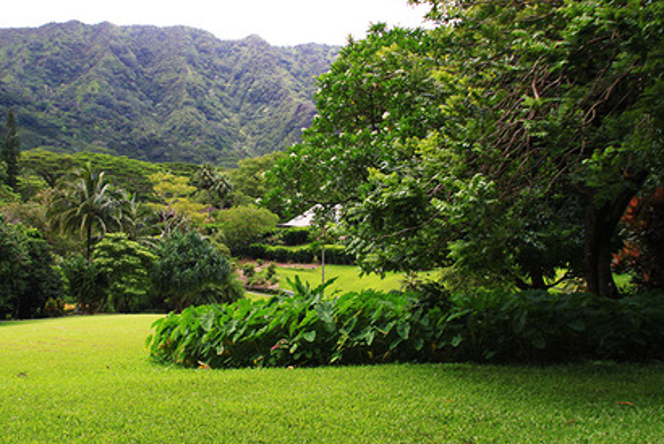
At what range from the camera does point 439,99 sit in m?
6.29

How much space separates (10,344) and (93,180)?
25287 millimetres

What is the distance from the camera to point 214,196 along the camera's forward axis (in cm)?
5644

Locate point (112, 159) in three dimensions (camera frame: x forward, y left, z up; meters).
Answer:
(61.23, 26.96, 7.67)

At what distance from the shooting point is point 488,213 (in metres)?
4.24

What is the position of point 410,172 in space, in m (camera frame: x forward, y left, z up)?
(5.04, -0.73, 0.47)

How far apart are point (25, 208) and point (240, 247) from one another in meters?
16.8

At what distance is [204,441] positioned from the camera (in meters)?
3.13

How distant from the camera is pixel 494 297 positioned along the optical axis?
557 cm

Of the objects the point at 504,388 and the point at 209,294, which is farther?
the point at 209,294

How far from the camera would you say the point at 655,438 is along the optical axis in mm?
3201

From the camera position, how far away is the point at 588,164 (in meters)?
4.73

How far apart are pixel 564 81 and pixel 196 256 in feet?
75.0

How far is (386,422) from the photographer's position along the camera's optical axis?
350 cm

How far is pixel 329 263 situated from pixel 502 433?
33821mm

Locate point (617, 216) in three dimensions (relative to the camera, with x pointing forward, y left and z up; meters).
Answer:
(7.59, -3.85, 0.10)

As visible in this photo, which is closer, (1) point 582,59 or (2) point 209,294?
(1) point 582,59

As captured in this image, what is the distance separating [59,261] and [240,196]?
93.7 feet

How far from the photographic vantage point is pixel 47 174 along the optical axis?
187ft

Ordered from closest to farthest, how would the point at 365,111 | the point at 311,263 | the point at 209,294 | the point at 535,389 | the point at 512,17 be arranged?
the point at 535,389 → the point at 512,17 → the point at 365,111 → the point at 209,294 → the point at 311,263

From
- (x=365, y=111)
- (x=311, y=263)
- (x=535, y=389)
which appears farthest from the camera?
(x=311, y=263)

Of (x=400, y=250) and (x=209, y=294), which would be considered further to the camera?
(x=209, y=294)

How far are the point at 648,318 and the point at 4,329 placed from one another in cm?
1608
